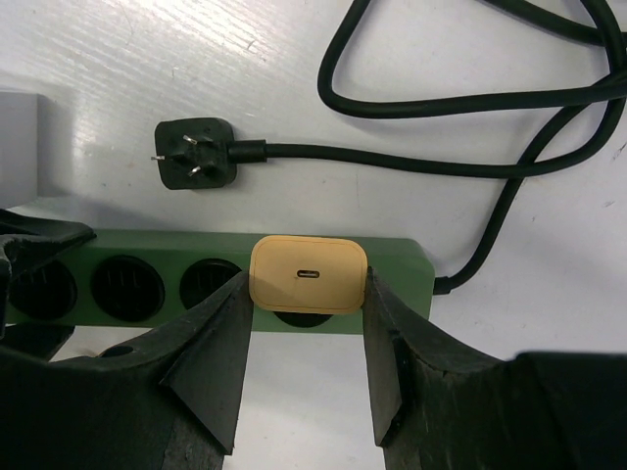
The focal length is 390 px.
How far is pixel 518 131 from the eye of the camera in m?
0.201

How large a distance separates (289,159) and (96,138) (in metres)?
0.101

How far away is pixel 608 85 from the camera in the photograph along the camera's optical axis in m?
0.187

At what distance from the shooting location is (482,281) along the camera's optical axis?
22.8cm

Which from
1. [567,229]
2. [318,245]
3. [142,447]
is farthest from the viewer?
[567,229]

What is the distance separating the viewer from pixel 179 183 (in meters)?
0.189

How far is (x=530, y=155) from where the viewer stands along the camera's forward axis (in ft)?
0.667

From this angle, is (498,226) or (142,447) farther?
(498,226)

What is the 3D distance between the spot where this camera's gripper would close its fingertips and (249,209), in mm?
78

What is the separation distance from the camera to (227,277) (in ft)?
0.626

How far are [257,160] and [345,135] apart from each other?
48 millimetres

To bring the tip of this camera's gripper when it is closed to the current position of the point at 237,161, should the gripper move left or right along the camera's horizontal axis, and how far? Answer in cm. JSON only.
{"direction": "left", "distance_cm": 3.5}

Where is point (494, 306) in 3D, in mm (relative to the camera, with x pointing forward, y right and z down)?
(233, 105, 45)

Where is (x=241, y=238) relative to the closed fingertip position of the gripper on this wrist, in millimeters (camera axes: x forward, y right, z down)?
(59, -38, -16)

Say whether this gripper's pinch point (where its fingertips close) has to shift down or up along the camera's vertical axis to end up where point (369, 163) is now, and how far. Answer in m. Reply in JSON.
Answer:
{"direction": "up", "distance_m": 0.055}

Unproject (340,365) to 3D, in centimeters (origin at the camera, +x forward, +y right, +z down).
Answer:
(24.4, 1.2, 8.4)

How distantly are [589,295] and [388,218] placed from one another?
0.135 metres

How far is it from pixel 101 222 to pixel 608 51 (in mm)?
277

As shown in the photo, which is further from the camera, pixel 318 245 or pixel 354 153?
pixel 354 153

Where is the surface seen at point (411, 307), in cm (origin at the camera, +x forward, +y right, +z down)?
(19.2, 4.5, 3.7)

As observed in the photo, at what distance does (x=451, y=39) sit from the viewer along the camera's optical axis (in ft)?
0.615

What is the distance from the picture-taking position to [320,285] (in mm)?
140

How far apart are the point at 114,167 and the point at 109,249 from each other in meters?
0.046

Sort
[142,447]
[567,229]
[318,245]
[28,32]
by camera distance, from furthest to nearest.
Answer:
[567,229] > [28,32] > [318,245] > [142,447]

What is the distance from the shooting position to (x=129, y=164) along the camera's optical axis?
0.667ft

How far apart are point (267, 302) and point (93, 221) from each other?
132mm

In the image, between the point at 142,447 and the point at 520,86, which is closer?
the point at 142,447
